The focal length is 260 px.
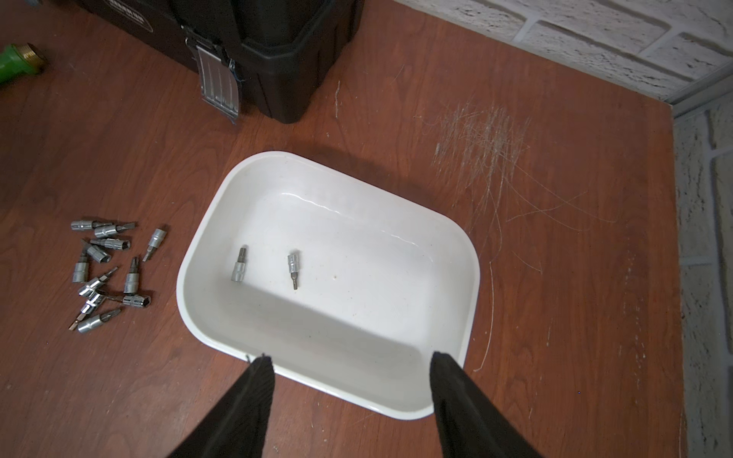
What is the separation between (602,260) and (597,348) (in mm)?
103

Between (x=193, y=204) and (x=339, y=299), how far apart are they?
7.33 inches

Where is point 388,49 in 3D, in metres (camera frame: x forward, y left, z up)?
(0.366, -0.049, 0.234)

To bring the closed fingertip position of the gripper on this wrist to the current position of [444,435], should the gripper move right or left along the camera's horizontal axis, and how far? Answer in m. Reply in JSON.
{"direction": "right", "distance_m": 0.028}

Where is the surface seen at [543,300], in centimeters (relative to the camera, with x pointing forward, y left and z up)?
(30.7, -22.8, -8.5)

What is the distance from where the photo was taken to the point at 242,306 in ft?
0.859

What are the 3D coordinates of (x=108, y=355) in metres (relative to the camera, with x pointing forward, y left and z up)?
(0.243, 0.233, -0.116)

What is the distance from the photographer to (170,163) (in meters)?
0.289

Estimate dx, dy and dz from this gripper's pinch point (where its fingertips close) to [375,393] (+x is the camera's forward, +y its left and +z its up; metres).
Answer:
(0.124, -0.018, -0.083)

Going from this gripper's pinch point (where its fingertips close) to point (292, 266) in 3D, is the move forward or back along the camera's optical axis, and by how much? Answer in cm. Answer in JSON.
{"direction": "forward", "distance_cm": 17.3}

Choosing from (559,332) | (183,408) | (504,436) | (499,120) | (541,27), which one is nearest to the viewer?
(504,436)

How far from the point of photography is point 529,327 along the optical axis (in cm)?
29.8

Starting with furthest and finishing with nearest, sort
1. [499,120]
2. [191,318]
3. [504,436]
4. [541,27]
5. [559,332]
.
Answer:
[541,27] > [499,120] > [559,332] > [191,318] > [504,436]

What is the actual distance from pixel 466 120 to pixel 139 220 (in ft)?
1.352

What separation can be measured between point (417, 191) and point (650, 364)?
1.101 feet

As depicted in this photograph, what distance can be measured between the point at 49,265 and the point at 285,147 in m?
0.258

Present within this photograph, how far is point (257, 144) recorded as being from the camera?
0.306 meters

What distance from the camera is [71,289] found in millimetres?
251

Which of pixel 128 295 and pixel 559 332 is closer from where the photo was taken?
pixel 128 295

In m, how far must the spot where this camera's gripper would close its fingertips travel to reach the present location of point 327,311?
0.183

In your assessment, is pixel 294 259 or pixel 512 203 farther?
pixel 512 203

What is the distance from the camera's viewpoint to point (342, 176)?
0.818 feet

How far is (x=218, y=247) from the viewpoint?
24.9 cm

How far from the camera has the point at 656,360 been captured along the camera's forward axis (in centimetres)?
30.7

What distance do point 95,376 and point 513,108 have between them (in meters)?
0.567

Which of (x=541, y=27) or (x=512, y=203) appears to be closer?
(x=512, y=203)

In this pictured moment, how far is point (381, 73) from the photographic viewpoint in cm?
35.5
